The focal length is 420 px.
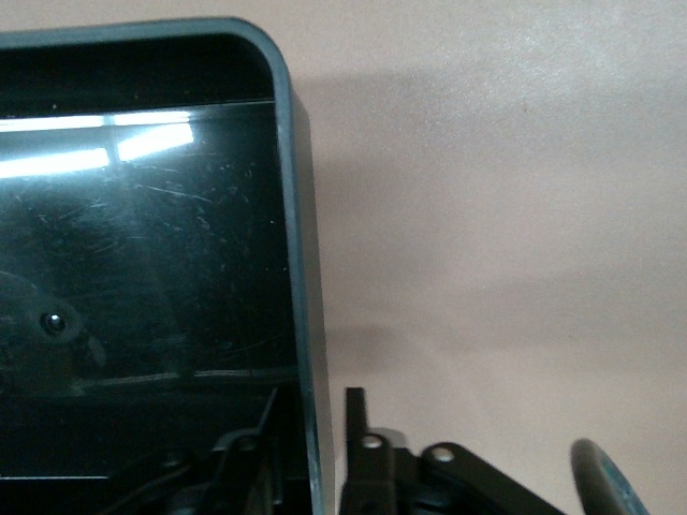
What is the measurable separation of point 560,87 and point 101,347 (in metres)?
0.26

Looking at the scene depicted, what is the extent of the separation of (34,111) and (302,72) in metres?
0.12

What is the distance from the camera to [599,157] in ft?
0.63

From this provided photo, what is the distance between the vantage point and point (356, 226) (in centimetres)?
20.8

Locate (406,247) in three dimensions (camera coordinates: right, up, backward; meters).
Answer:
(0.030, 0.006, -0.210)

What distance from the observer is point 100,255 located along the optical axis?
0.20 meters

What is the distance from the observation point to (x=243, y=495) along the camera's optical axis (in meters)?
0.09

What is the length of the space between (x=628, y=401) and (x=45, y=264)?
319mm

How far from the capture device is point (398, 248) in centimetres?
21.0

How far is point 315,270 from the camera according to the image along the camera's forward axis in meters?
0.12

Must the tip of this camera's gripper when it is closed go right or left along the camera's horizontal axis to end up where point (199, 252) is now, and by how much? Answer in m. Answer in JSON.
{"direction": "left", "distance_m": 0.061}

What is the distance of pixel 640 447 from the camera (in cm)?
23.7

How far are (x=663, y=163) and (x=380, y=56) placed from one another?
14.1 cm

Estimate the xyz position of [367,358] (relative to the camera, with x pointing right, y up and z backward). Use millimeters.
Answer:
(12, -55, -228)

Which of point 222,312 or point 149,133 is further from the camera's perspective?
point 222,312

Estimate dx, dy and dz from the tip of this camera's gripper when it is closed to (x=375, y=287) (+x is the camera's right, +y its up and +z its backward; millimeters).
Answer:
(26, 45, -53)

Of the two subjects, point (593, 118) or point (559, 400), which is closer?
point (593, 118)

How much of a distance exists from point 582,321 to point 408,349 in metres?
0.09

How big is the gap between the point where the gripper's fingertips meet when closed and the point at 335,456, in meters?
0.09

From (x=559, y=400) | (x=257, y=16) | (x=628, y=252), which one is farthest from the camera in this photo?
(x=559, y=400)

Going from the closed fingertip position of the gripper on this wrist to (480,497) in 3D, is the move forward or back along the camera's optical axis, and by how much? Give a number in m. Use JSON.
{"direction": "back", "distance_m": 0.071}

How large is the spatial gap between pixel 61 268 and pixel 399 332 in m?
0.18

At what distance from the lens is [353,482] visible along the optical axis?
0.09 m

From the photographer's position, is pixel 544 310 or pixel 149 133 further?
pixel 544 310

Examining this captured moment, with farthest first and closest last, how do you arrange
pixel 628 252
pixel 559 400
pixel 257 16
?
pixel 559 400, pixel 628 252, pixel 257 16

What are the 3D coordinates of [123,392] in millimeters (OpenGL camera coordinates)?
(-122, -73, -225)

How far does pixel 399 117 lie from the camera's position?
7.56 inches
